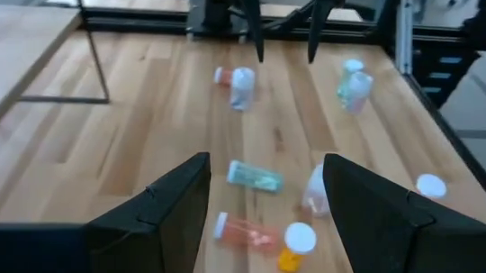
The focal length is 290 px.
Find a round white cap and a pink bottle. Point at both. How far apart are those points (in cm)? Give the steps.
Round white cap: at (301, 235), depth ≈ 24.9 cm
Pink bottle: at (238, 232), depth ≈ 31.2 cm
Gap in the image plane ≈ 5.9 cm
Depth gap = 31.2 − 24.9 = 6.3 cm
Distance = √(gap in the image plane² + depth gap²) = √(5.9² + 6.3²) = 8.6 cm
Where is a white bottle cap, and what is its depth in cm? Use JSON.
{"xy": [222, 217], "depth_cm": 31.1}
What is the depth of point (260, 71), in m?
0.527
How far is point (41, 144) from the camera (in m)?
0.371
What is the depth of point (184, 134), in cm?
40.4
